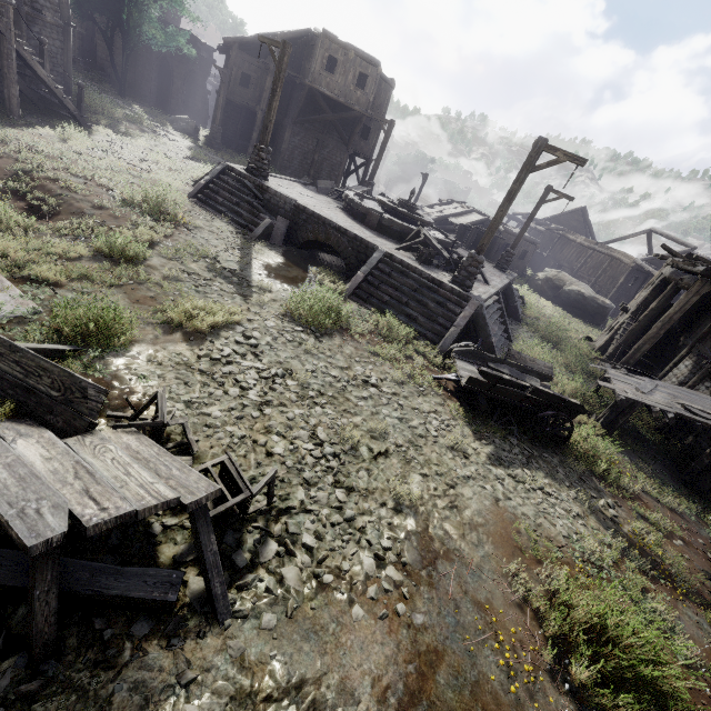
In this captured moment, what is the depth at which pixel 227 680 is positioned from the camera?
10.0ft

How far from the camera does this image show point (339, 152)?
2938 centimetres

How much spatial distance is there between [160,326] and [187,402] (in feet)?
7.08

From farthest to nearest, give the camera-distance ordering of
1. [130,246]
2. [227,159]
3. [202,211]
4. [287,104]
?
[287,104], [227,159], [202,211], [130,246]

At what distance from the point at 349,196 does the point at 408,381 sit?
11.3 meters

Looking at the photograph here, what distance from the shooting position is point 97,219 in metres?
9.90

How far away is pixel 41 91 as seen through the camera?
16.2 meters

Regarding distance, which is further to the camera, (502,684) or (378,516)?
(378,516)

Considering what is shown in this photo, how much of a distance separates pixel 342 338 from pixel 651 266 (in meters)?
36.3

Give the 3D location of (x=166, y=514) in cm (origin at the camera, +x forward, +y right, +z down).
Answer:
(397, -212, 178)

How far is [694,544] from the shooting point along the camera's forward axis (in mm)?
7516

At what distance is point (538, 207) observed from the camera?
1908 centimetres

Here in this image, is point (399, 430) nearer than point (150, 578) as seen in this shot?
No

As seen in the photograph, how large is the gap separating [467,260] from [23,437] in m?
11.7

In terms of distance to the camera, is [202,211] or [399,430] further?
[202,211]

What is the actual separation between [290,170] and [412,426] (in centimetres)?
2804

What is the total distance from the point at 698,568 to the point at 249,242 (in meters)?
14.4

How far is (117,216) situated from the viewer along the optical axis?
1031cm

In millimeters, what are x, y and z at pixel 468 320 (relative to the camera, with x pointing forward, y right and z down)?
(11344, 3598, -1117)

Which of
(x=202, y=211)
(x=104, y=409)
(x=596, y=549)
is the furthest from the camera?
(x=202, y=211)

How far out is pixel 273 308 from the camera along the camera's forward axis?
30.0ft

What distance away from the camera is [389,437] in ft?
21.7

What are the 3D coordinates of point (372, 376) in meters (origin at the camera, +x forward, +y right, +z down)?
(8.16, 0.40, 0.47)
